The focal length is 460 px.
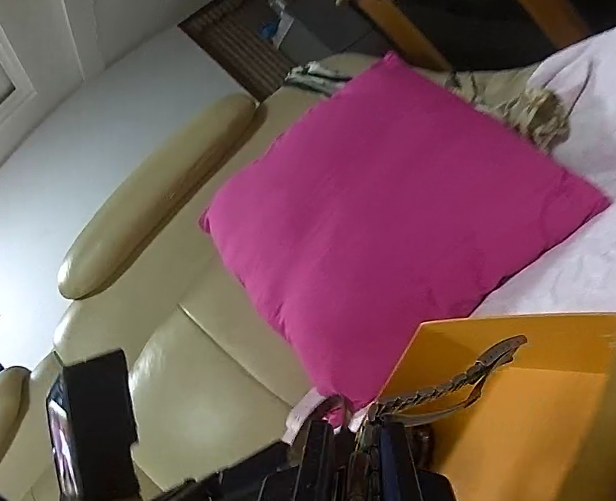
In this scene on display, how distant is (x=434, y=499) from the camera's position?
0.078 m

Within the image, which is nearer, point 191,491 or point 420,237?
point 191,491

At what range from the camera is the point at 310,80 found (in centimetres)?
92.9

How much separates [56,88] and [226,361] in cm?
395.9

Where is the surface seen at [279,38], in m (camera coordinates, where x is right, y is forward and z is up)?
(-0.328, 4.319, 2.177)

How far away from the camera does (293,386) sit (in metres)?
0.563

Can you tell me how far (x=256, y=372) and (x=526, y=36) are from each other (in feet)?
2.532

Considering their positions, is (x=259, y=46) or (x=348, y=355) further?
(x=259, y=46)

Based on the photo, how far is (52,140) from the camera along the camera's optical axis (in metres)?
3.684

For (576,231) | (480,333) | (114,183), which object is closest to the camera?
(480,333)

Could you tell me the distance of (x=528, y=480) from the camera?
0.225 metres

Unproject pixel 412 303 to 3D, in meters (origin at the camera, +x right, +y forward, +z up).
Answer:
(0.101, 0.433, -0.051)

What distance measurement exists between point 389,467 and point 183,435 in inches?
22.36

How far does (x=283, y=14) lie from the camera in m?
4.001

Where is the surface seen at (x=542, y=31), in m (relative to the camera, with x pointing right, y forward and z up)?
(0.420, 0.706, 0.428)

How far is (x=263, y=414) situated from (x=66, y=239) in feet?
12.165

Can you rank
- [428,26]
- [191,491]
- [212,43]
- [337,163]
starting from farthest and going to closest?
[212,43] → [428,26] → [337,163] → [191,491]

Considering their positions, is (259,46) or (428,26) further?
(259,46)

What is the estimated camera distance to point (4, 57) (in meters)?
2.581

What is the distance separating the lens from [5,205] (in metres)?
3.450

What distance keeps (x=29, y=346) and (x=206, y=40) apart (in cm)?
333.4

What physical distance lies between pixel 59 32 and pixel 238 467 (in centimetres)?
371.9

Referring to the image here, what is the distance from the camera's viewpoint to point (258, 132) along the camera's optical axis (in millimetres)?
861
